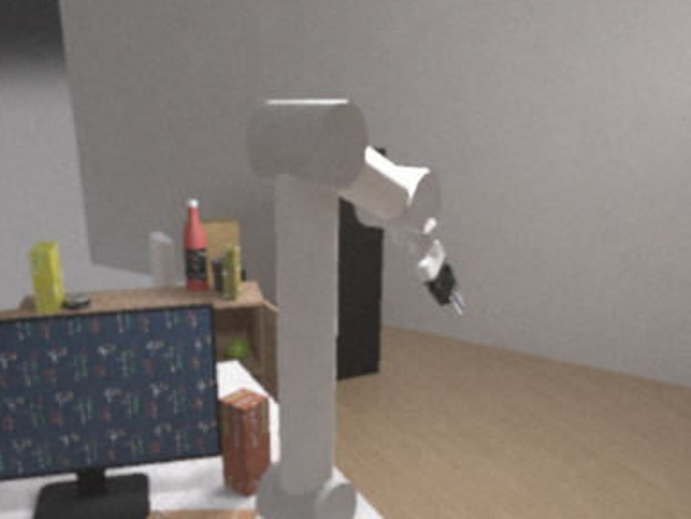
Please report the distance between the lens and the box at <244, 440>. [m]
1.32
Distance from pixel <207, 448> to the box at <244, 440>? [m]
0.09
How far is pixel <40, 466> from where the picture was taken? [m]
1.26
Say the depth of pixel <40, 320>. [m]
1.20
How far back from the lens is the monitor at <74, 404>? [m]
1.25
